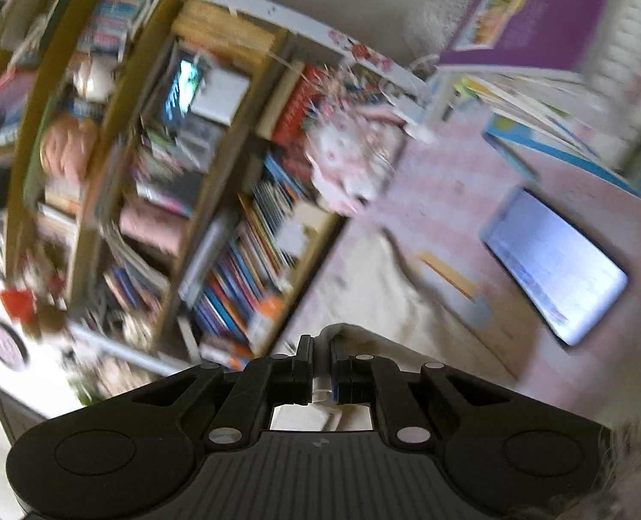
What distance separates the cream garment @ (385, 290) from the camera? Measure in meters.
0.463 m
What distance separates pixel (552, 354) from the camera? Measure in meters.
0.194 m
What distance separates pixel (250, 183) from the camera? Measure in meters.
0.791 m
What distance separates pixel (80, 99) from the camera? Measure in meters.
0.541 m
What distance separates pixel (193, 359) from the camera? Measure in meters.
0.841 m
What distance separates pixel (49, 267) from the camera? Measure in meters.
0.691 m
